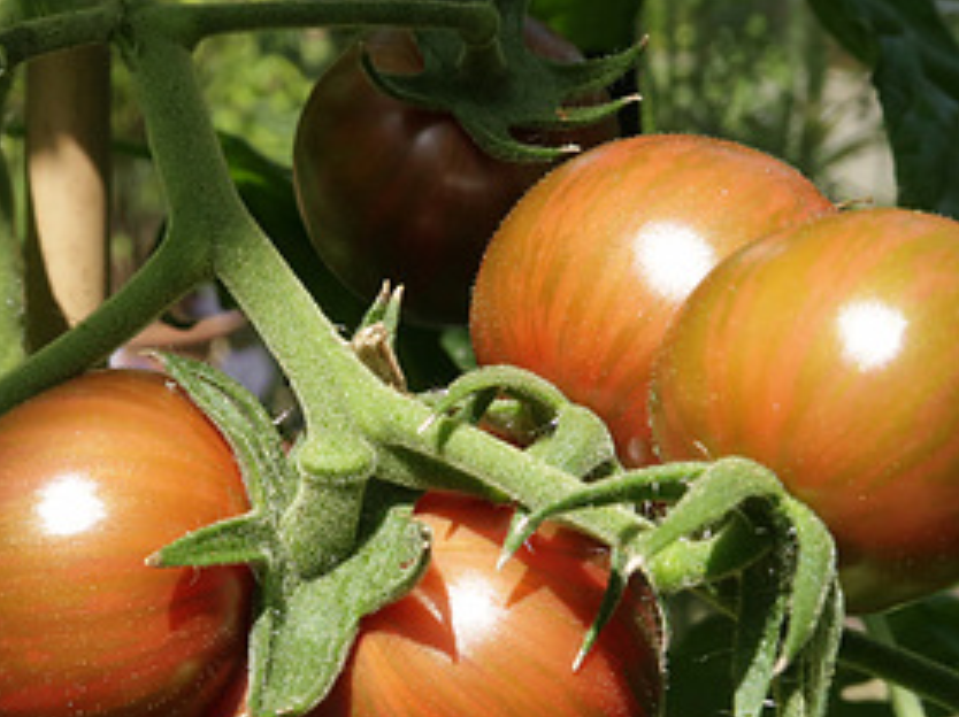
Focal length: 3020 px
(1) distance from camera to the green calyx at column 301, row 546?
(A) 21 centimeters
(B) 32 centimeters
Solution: B
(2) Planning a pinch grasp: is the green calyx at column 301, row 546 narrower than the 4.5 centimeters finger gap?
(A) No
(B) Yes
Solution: B
